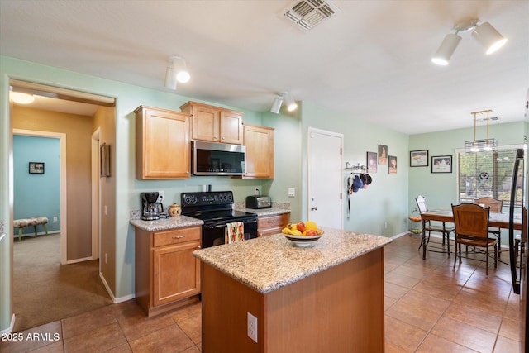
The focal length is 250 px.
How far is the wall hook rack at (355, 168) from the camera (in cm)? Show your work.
Opposite edges: (345, 167), (366, 169)
Actual size ≈ 39.1 cm
Apparent size = √((366 - 345)² + (169 - 167)²) = 21 px
Depth = focal length × actual size / apparent size = 250 × 39.1 / 21 = 465.5 cm
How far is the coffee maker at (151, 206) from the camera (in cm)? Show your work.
Opposite edges: (152, 191), (152, 220)
Actual size ≈ 32.9 cm
Apparent size = 220 - 191 = 29 px
Depth = focal length × actual size / apparent size = 250 × 32.9 / 29 = 283.6 cm
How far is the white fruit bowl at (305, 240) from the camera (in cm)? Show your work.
Opposite edges: (283, 235), (322, 236)
Actual size ≈ 25.4 cm
Apparent size = √((322 - 283)² + (236 - 235)²) = 39 px
Depth = focal length × actual size / apparent size = 250 × 25.4 / 39 = 162.8 cm
